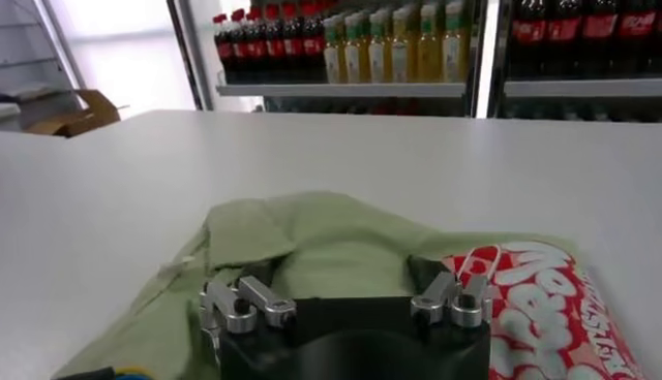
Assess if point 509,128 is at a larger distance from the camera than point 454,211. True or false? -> True.
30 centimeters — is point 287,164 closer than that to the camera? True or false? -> False.
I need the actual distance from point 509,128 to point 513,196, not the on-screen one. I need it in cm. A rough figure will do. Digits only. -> 17
